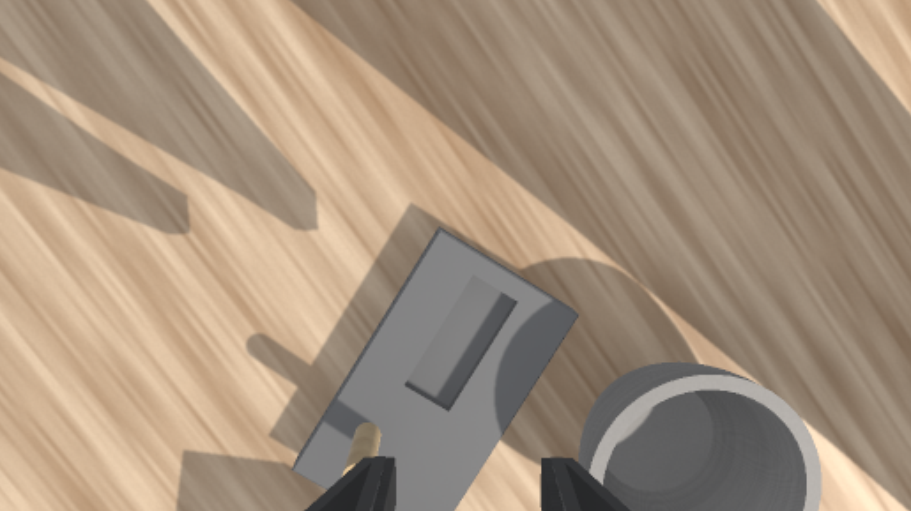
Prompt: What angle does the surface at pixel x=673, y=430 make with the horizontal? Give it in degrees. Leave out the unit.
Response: 0

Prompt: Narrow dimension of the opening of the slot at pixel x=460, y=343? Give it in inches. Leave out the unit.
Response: 0.5

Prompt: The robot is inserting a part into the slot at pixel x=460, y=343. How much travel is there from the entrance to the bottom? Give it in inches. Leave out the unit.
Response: 0.2

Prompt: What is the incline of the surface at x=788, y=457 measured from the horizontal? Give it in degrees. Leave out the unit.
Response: 86

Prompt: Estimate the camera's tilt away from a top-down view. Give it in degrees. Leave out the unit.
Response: 6

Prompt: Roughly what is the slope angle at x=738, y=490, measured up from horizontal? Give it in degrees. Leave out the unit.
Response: 76

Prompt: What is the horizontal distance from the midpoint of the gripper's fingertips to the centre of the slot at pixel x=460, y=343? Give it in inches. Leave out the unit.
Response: 0.4

